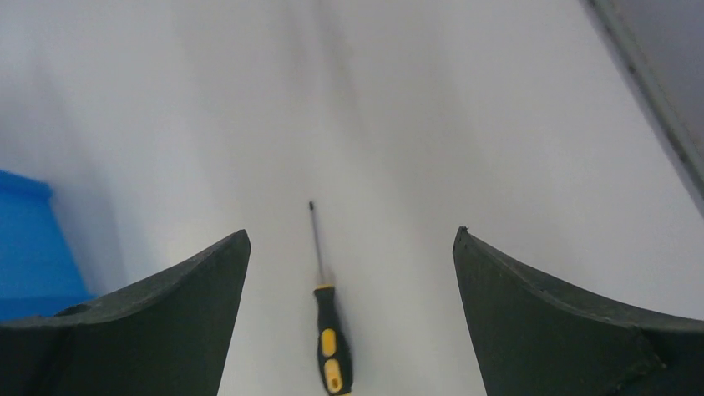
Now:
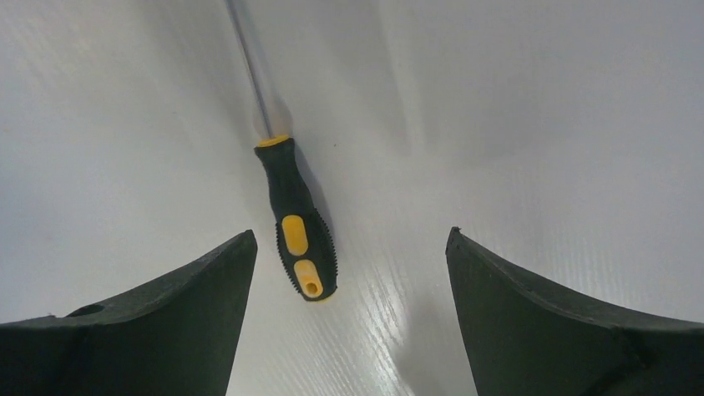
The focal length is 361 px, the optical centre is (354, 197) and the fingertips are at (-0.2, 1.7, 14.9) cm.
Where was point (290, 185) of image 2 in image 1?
[330, 311]
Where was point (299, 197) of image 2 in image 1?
[334, 320]
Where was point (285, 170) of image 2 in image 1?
[328, 302]
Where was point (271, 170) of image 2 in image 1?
[320, 302]
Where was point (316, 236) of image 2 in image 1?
[341, 345]
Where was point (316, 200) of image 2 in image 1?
[344, 329]
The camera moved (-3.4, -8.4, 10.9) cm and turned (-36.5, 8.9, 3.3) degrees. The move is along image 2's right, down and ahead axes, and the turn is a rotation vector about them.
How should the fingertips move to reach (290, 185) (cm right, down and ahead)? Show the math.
Match in image 1: (330, 311)
Lens distortion: small
Without the rotation = (330, 311) rotated by (36.5, -8.9, -3.3) degrees = (270, 75)
Shift in y = 75 - 185 = -110 px
Pixels from centre = 75 - 197 = -122 px
Depth = (focal length * move down - pixels from centre * move ahead) / shift = (361 * (-8.4) - (-122) * 10.9) / (-110) = (-3032.4 - (-1329.8)) / (-110) = -1702.6 / (-110) = 15.5 cm
Right of the camera = (x - centre x) * depth / focal length = (290 - 354) * 15.5 / 361 = -2.7 cm
Down from the camera = (y - centre y) * depth / focal length = (185 - 197) * 15.5 / 361 = -0.5 cm
From the fingertips = (right, down, depth) - fingertips = (-2.7, -0.5, 15.5) - (-0.2, 1.7, 14.9) = (-2.5, -2.2, 0.6) cm
Between the fingers? no
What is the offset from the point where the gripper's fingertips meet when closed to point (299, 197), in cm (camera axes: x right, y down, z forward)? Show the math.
Match in image 1: (334, 320)
Lens distortion: small
Without the rotation = (334, 320) rotated by (36.5, -8.9, -3.3) degrees = (276, 84)
Shift in y = 84 - 197 = -113 px
Pixels from centre = 84 - 197 = -113 px
Depth = (focal length * move down - pixels from centre * move ahead) / shift = (361 * (-8.4) - (-113) * 10.9) / (-113) = (-3032.4 - (-1231.7)) / (-113) = -1800.7 / (-113) = 15.9 cm
Right of the camera = (x - centre x) * depth / focal length = (299 - 354) * 15.9 / 361 = -2.4 cm
Down from the camera = (y - centre y) * depth / focal length = (197 - 197) * 15.9 / 361 = 0.0 cm
From the fingertips = (right, down, depth) - fingertips = (-2.4, 0.0, 15.9) - (-0.2, 1.7, 14.9) = (-2.2, -1.7, 1.0) cm
Between the fingers? no
